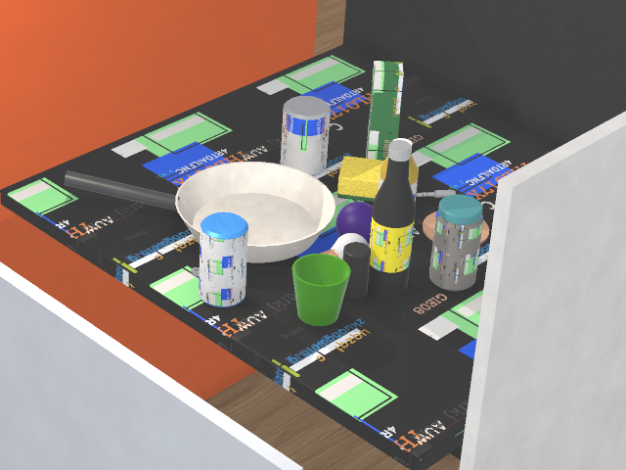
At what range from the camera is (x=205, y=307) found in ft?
7.878

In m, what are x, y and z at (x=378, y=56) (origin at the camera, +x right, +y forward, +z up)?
(0.117, 3.086, 0.322)

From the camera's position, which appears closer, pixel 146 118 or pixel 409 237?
pixel 409 237

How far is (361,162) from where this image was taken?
2.692 m

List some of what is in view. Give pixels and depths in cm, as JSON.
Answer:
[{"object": "bottle", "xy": [392, 225], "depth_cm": 238.8}]

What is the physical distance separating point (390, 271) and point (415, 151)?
0.425 meters

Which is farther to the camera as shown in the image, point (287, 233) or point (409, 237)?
point (287, 233)

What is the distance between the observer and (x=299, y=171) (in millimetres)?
2642

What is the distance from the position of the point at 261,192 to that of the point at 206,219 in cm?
30.3

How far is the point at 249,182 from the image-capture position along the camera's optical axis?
104.65 inches

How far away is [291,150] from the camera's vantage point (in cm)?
269.4

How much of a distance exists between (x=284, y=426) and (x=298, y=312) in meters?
1.035

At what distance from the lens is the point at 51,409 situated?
2253 mm

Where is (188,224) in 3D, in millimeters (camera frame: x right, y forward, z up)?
(-182, 2497, 15)

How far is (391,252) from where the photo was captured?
2.412 metres

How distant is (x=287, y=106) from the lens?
8.794 feet

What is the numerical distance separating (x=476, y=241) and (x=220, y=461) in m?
0.598

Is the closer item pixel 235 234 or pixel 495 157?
pixel 235 234
